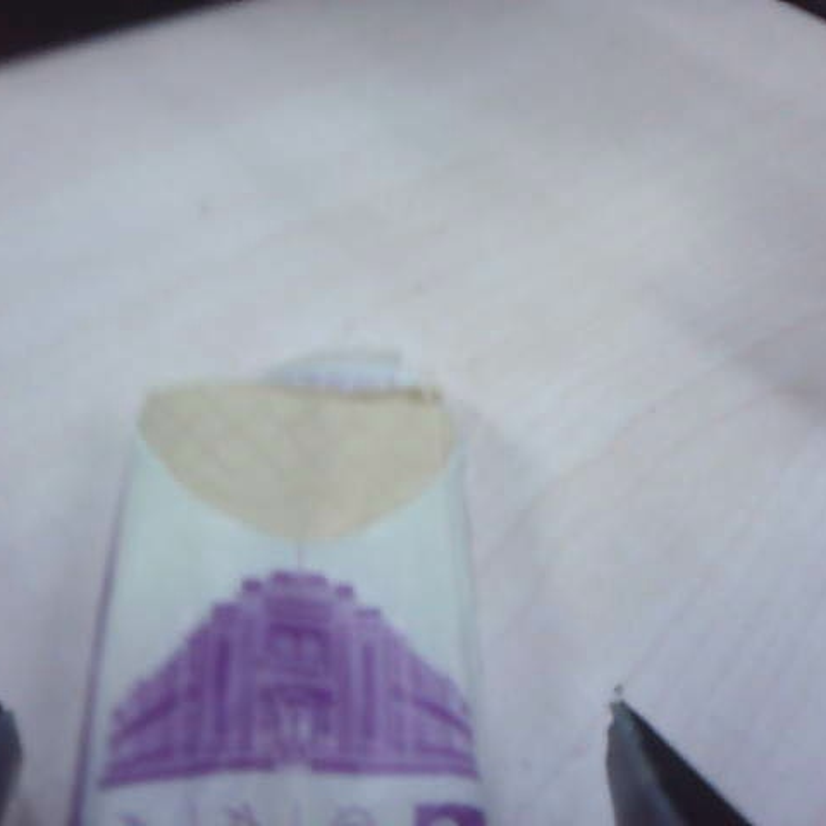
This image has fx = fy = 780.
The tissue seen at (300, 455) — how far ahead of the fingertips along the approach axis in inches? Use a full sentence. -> The fingertips would draw level with the tissue seen at (300, 455) after a forward move of 1.4 inches.
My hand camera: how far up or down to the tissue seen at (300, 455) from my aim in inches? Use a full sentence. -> In the eye-in-hand camera, the up/down gap between the gripper's aim and the tissue seen at (300, 455) is 0.7 inches up.
